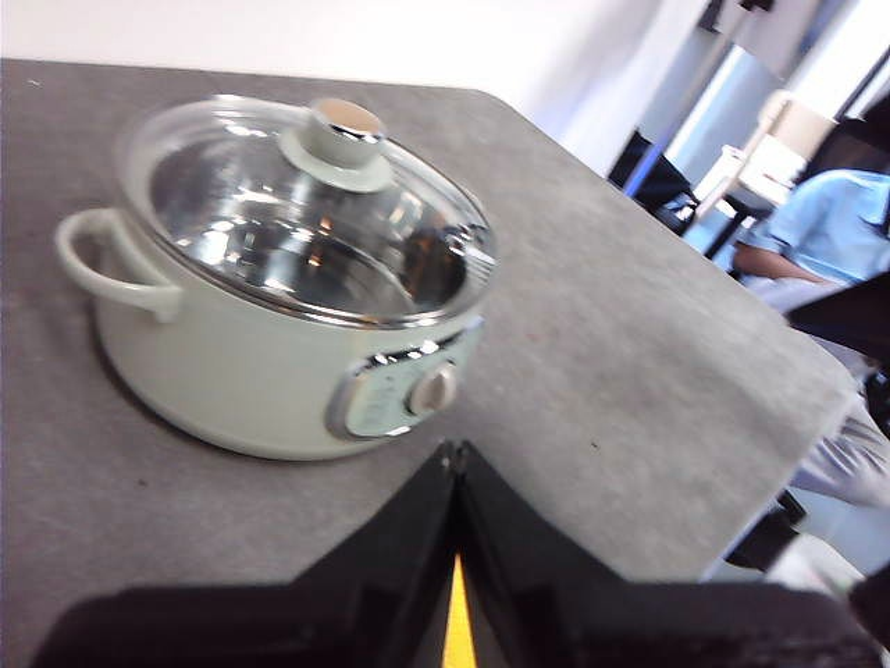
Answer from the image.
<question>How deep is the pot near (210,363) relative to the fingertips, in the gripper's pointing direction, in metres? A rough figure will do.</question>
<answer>0.21 metres</answer>
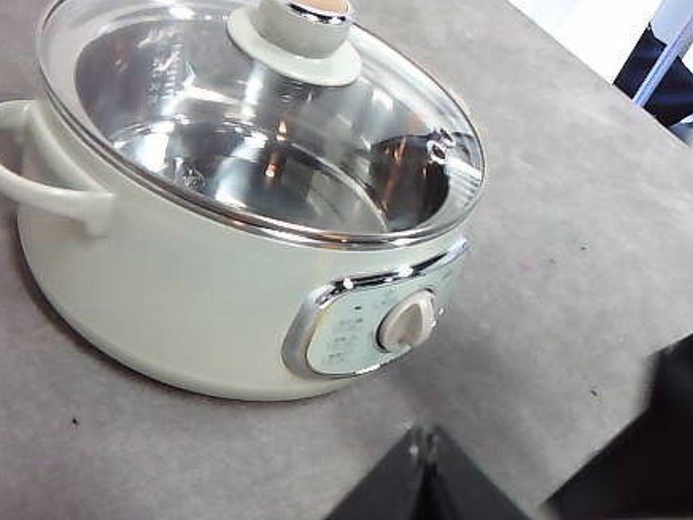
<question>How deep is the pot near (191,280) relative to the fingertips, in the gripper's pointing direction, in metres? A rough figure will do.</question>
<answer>0.21 metres</answer>
